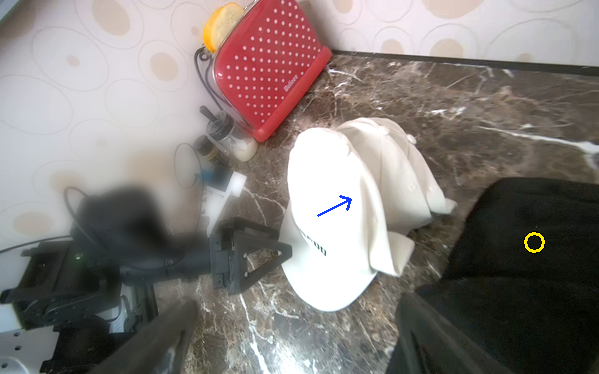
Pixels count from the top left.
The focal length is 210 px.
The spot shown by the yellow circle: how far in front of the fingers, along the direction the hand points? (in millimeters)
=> Roughly 57 millimetres.
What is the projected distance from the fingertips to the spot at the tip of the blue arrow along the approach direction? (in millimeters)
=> Roughly 110 millimetres.
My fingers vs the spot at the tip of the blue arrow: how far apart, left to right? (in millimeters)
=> Right 47 millimetres.
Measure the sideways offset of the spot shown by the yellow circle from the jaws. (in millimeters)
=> Right 170 millimetres.
